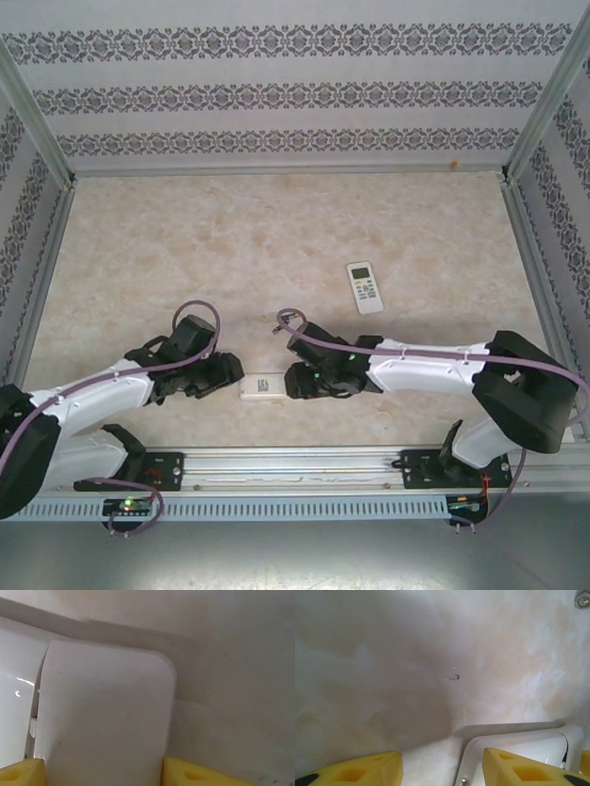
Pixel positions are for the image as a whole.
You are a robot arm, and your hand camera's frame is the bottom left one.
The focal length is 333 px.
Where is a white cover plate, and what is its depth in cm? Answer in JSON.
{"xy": [105, 714], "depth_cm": 8.9}
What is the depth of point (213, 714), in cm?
9.6
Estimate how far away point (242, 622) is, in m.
0.09
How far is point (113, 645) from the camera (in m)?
0.10
